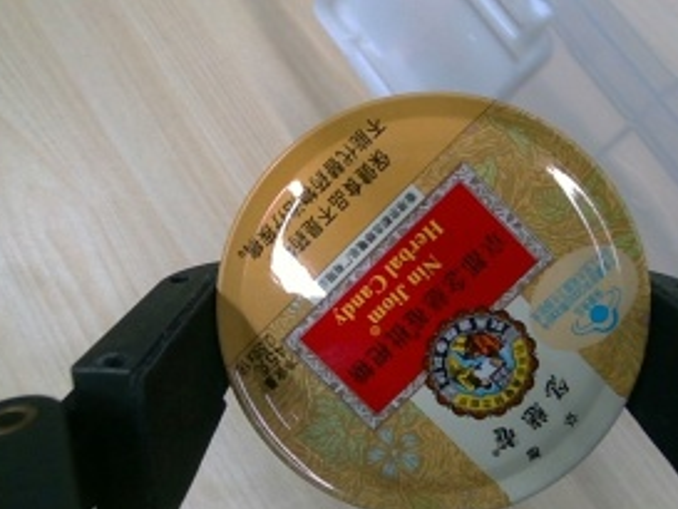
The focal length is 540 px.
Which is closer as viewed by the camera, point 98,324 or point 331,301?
point 331,301

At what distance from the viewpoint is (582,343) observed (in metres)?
0.080

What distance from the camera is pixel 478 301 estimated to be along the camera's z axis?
0.266ft

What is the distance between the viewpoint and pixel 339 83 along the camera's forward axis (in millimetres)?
227

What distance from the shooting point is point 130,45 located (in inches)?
9.18

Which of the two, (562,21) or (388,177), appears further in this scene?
(562,21)

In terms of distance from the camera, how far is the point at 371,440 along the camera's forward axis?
8.2cm

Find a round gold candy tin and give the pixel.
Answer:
(435, 299)

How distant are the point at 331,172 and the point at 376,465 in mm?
45

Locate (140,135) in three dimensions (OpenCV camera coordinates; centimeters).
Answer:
(-8.1, -4.9, 22.5)

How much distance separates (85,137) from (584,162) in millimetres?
204

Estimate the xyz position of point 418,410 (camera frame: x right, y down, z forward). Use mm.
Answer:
(12, 24, 82)

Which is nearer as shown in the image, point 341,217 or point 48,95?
point 341,217

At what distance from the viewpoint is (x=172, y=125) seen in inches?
8.86

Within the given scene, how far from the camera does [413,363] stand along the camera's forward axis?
82 millimetres

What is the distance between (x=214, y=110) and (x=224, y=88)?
11mm

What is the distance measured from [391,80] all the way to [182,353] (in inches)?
4.77

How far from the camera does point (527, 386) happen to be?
0.081 meters
